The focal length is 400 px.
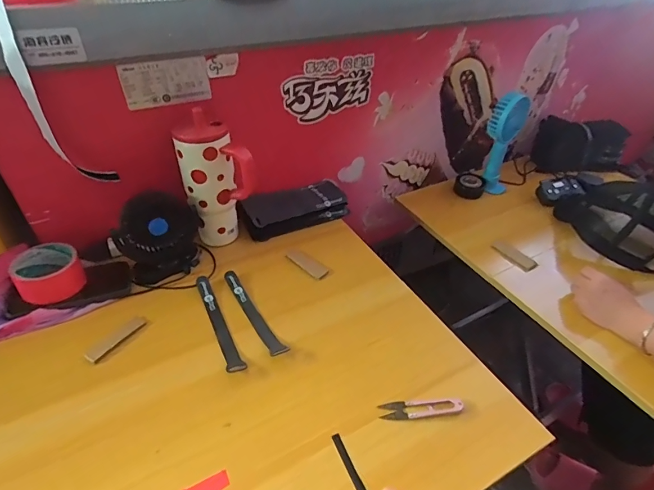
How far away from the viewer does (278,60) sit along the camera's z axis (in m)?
0.654

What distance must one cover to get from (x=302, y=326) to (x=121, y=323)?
0.265 metres

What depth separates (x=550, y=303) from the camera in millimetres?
762

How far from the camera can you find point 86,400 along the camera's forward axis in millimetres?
488

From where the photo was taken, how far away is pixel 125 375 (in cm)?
51.8

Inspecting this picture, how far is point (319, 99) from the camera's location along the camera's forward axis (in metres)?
0.735

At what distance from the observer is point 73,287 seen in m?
0.614

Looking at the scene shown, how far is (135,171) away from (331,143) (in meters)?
0.368

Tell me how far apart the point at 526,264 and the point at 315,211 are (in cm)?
42.4

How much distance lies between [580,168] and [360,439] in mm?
1012

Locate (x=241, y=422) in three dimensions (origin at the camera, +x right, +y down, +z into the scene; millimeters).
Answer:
(-103, 213, 480)

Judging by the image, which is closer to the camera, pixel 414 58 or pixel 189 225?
pixel 189 225

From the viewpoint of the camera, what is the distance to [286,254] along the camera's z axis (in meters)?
0.720

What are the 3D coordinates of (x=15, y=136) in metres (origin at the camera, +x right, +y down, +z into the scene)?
(-0.442, -0.155, 0.569)

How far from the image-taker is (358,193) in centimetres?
92.2

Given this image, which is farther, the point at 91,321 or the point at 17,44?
the point at 91,321

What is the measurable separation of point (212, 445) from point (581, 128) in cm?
107.3

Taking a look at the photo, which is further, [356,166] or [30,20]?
[356,166]

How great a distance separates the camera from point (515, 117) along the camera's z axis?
82.7cm

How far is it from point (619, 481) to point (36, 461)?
0.980 meters

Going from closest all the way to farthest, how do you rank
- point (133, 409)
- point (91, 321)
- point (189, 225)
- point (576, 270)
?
1. point (133, 409)
2. point (91, 321)
3. point (189, 225)
4. point (576, 270)

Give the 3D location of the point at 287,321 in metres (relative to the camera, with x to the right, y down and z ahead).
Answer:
(-0.060, 0.114, 0.598)

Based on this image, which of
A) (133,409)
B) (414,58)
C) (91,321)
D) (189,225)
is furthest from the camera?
(414,58)
